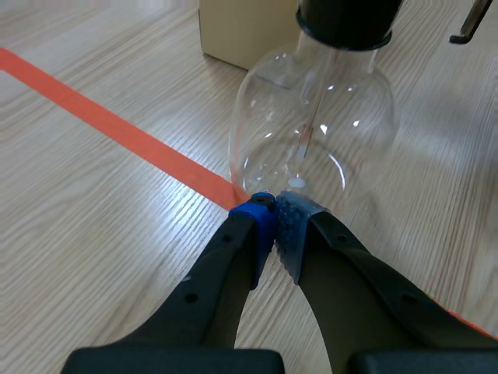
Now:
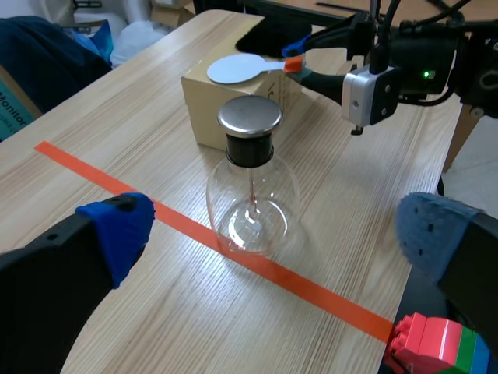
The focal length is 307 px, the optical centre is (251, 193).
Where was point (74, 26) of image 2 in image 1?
out of view
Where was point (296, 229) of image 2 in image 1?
[358, 193]
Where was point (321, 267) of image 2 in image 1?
[399, 253]
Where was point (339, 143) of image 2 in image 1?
[408, 78]
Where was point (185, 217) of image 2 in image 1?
[183, 157]
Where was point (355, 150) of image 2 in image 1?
[430, 90]
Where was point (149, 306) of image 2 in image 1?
[118, 297]
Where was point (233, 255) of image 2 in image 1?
hidden
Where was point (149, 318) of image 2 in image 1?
[115, 318]
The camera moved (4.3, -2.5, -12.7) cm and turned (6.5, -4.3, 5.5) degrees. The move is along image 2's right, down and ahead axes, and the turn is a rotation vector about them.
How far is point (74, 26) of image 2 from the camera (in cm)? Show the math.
Match in image 1: out of view, so can't triangulate
Estimated depth ≈ 183.4 cm
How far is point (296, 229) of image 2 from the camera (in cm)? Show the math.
Match in image 1: (358, 193)
Lens distortion: small
Without the rotation = (358, 193) rotated by (-6.5, 4.3, -5.5) degrees = (386, 217)
Shift in x = 386 - 296 = 90 px
Pixels from centre = 386 - 251 = 135 px
Depth = (focal length · move right - pixels from centre · move ahead) / shift = (307 · 4.3 - 135 · (-12.7)) / 90 = (1320.1 - (-1714.5)) / 90 = 3034.6 / 90 = 33.7 cm
